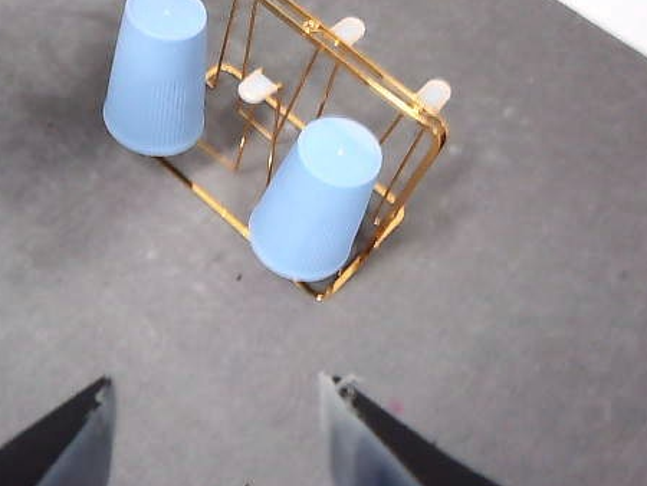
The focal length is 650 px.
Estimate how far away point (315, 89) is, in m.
0.628
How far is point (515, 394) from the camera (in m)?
0.519
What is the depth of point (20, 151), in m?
0.550
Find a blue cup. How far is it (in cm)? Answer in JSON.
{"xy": [154, 101], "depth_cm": 46.5}
